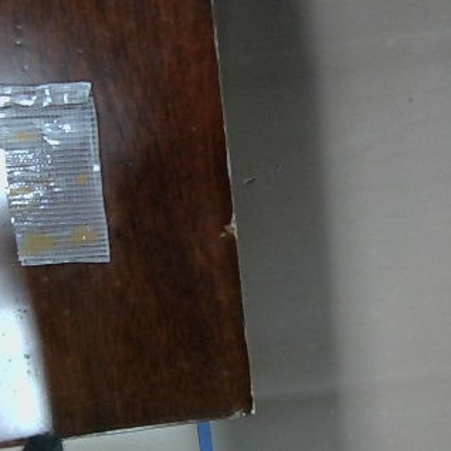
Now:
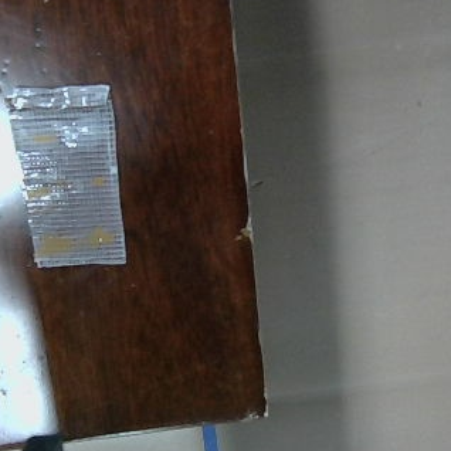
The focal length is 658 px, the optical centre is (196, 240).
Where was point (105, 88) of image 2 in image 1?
[87, 85]
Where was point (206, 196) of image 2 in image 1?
[189, 193]
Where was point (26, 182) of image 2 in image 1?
[9, 180]
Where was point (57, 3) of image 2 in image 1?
[37, 0]
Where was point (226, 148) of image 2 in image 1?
[209, 144]
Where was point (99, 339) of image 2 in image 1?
[85, 337]
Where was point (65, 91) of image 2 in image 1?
[47, 89]
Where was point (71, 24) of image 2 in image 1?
[52, 22]
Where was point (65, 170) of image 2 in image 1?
[48, 168]
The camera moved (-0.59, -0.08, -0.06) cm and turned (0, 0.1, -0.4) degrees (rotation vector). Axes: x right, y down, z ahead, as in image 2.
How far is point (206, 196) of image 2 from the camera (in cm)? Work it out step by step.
In image 1: (189, 193)
Lens distortion: small
With the camera's turn undone = (189, 193) rotated by (0, -0.1, 0.4) degrees = (188, 193)
Parallax in x = 188 - 206 = -18 px
Pixels from centre = 188 - 196 = -8 px
Depth = (focal length * move right - pixels from centre * move ahead) / parallax = (658 * (-0.59) - (-8) * (-0.06)) / (-18) = (-388.22 - 0.48) / (-18) = -388.7 / (-18) = 21.6 cm
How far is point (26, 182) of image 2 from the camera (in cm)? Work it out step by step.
In image 1: (9, 180)
Lens distortion: small
With the camera's turn undone = (9, 180) rotated by (0, -0.1, 0.4) degrees = (8, 179)
Parallax in x = 8 - 26 = -18 px
Pixels from centre = 8 - 196 = -188 px
Depth = (focal length * move right - pixels from centre * move ahead) / parallax = (658 * (-0.59) - (-188) * (-0.06)) / (-18) = (-388.22 - 11.28) / (-18) = -399.5 / (-18) = 22.2 cm
